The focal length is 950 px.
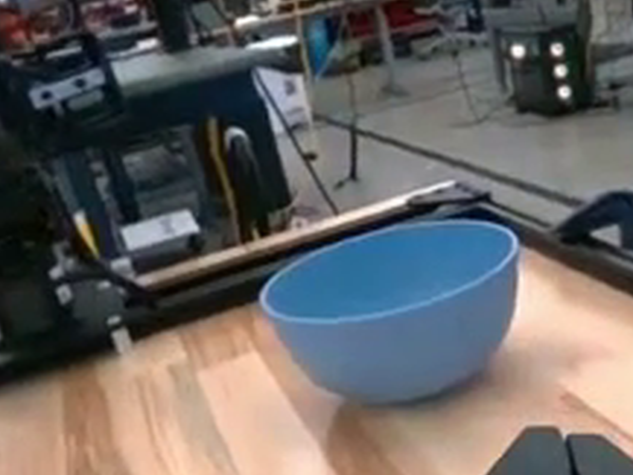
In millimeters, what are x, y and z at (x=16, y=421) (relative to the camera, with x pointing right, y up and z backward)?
(-197, -125, -670)

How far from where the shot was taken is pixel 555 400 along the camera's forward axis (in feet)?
1.622

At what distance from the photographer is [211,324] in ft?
2.477

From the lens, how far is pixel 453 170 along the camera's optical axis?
182.67 inches

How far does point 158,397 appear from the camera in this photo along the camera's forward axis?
2.113 ft

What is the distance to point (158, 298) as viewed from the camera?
31.64 inches

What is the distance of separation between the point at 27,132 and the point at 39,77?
0.129 feet

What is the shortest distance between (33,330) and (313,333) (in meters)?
0.326

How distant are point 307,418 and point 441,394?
80 mm

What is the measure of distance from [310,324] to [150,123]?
844 millimetres

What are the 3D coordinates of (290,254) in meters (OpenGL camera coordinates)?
(-0.020, -0.016, -0.851)

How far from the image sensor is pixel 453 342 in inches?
19.51

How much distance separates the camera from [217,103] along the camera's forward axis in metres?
1.345

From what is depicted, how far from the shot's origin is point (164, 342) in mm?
745

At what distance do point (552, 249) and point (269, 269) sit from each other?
24.4 cm

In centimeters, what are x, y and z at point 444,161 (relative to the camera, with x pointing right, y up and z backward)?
(65.8, 37.9, -479.7)

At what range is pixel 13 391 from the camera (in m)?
0.722
